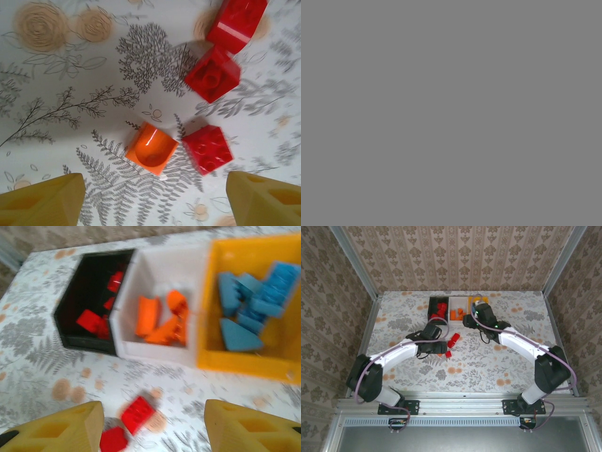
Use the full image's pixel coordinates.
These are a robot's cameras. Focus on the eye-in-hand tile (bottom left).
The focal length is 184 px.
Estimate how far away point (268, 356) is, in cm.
24.4
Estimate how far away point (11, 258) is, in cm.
61.4
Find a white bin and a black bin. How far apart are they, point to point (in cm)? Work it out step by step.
White bin: pixel (155, 271), depth ≈ 33.7 cm
Black bin: pixel (87, 347), depth ≈ 31.1 cm
Difference across the image ≈ 18.2 cm
Depth difference = 33.7 − 31.1 = 2.6 cm
Total distance = √(difference across the image² + depth difference²) = √(18.2² + 2.6²) = 18.4 cm
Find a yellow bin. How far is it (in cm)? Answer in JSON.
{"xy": [235, 362], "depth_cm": 21.9}
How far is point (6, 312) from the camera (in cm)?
50.1
